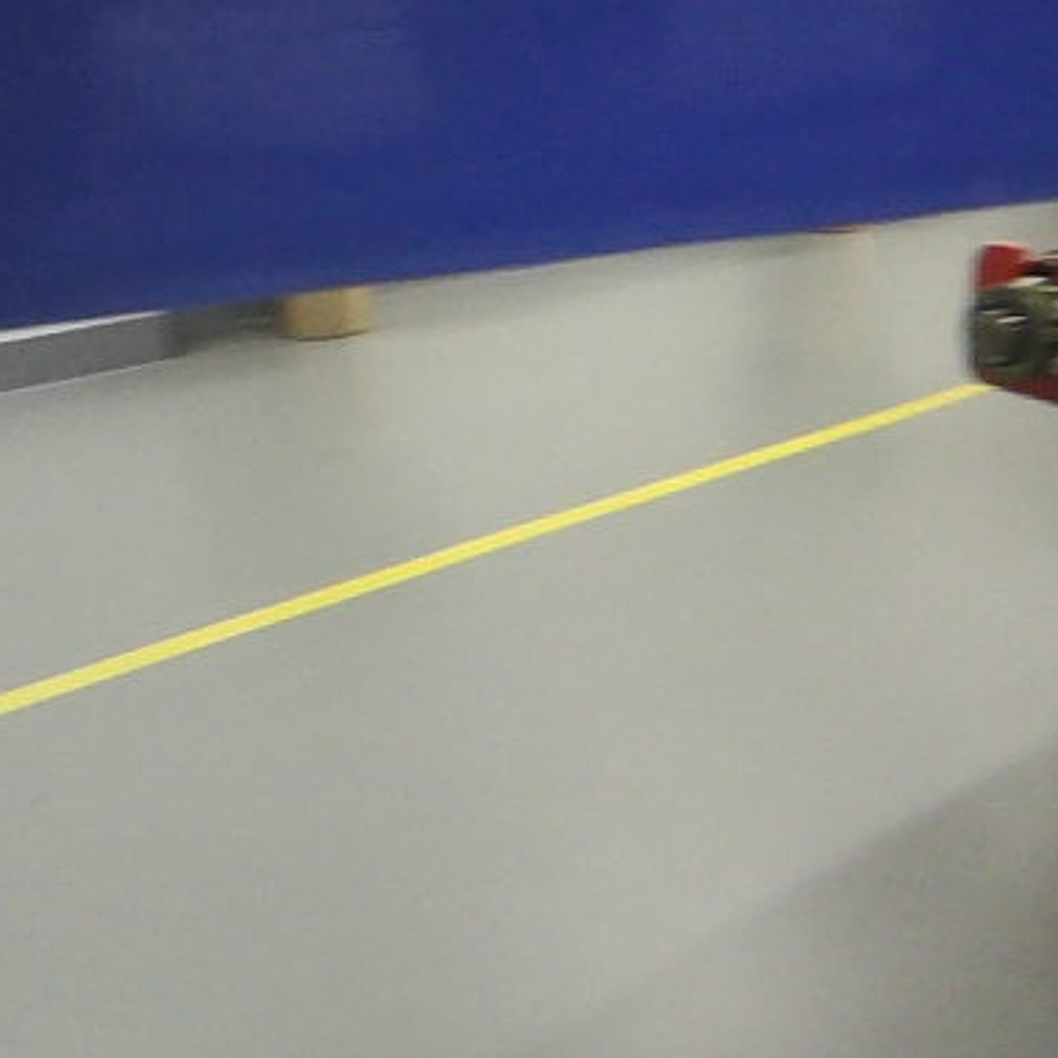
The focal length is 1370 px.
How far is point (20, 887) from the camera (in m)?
1.54
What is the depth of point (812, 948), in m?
1.42
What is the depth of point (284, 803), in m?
1.69
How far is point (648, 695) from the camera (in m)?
1.90
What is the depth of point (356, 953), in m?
1.43
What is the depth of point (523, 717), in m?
1.85
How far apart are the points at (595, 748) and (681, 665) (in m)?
0.22
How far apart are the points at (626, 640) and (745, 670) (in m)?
0.19
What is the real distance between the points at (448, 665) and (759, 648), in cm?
45.9
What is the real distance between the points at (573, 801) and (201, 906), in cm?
44.4
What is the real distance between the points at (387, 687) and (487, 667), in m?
0.14
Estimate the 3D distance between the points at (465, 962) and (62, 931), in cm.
44.4
